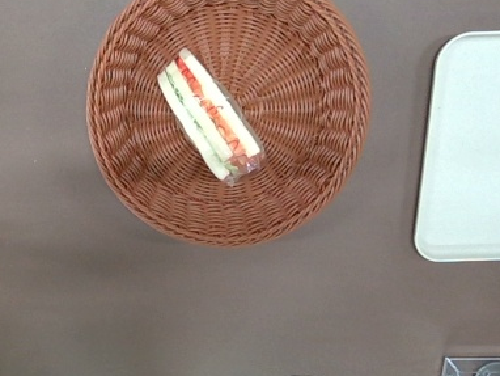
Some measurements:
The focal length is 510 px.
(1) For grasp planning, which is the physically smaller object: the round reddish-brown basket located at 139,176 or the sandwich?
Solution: the sandwich
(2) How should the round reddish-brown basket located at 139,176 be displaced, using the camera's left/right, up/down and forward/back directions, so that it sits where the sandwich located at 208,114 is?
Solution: right: 7.5 cm, up: 5.2 cm, back: 9.1 cm
